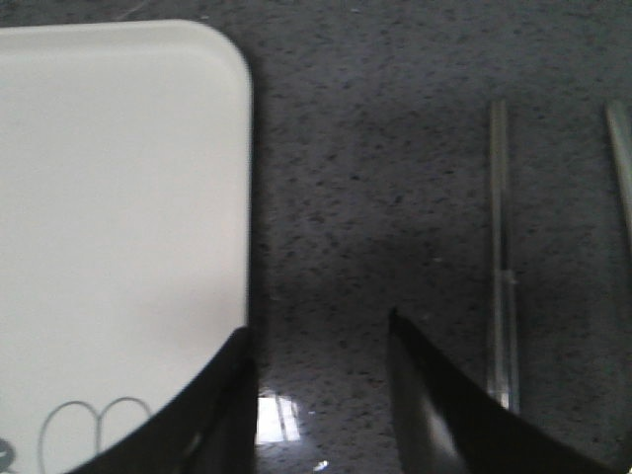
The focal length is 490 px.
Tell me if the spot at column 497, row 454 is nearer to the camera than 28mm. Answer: No
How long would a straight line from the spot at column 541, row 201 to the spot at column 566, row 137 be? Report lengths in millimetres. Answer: ~31mm
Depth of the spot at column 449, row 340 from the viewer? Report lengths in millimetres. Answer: ~206mm
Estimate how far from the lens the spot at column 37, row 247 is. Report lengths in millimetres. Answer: ~211mm
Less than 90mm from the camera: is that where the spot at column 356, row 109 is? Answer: No
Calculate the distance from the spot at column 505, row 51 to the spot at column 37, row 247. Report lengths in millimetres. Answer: ~224mm
